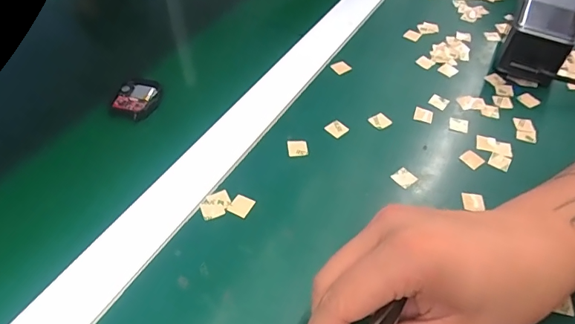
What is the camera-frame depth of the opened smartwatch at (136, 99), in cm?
37.0
